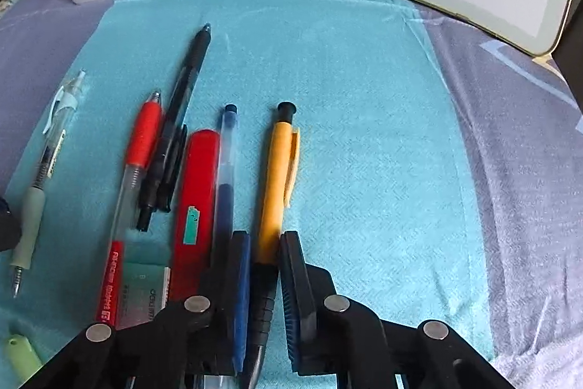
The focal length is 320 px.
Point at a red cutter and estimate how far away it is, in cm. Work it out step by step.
Position in the image: (196, 188)
Endpoints: (176, 213), (213, 217)
Size in the image = sqrt((213 - 176)**2 + (217 - 213)**2) = 37 px
Actual size ~ 1.6 cm
Distance from the camera = focal length * actual size / size in the image = 320 * 1.6 / 37 = 13.8 cm
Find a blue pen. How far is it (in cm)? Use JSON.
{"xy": [226, 167], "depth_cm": 14.5}
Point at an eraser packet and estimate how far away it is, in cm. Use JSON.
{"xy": [143, 286], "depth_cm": 10.9}
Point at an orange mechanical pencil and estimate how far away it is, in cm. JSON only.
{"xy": [277, 167], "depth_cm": 14.0}
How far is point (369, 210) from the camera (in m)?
0.14
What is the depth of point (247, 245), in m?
0.11
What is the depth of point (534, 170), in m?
0.14
